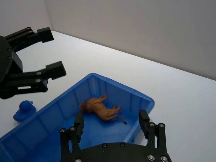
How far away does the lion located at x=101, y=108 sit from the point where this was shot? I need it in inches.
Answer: 12 inches
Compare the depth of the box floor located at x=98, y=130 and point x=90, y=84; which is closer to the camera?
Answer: the box floor located at x=98, y=130
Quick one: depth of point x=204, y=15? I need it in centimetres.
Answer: 35 centimetres
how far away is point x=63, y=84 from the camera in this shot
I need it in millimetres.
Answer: 435 millimetres
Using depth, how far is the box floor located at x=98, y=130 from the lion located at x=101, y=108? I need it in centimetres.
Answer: 5 centimetres
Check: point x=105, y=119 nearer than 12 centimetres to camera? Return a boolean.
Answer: false
